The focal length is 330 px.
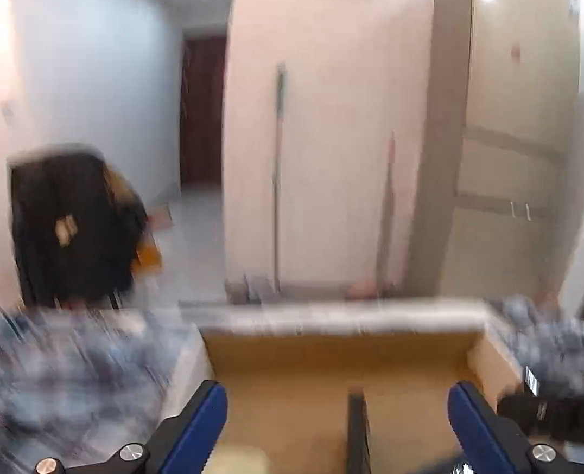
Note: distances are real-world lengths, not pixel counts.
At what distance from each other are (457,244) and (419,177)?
0.48 m

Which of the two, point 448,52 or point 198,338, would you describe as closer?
point 198,338

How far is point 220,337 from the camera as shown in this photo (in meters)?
0.24

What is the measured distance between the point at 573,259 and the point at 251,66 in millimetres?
1800

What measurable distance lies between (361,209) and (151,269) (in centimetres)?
141.3

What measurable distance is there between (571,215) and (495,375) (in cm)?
156.3

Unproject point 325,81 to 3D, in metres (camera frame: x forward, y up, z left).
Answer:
(1.431, 0.730, -0.131)

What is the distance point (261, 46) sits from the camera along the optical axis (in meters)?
1.39

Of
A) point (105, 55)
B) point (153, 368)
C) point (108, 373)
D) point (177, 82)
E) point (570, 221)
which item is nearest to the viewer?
point (108, 373)

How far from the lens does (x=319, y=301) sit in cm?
178.1

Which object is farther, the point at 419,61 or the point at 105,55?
the point at 105,55

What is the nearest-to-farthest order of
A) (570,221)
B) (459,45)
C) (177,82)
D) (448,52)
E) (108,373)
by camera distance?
(108,373) → (459,45) → (448,52) → (570,221) → (177,82)

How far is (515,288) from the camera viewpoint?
3.949 ft

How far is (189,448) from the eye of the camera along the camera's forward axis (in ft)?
0.25

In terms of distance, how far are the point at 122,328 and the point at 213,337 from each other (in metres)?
0.12

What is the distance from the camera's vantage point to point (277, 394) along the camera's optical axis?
0.23 meters

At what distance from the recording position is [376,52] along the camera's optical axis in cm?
136.8

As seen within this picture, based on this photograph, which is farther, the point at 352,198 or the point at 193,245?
the point at 193,245

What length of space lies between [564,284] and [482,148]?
2.948ft

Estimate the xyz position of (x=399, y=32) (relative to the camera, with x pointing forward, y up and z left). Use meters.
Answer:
(1.323, 1.005, -0.460)

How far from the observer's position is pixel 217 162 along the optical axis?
4.15m

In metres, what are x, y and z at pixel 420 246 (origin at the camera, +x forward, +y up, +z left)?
(1.463, -0.033, -0.592)

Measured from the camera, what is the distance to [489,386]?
215mm
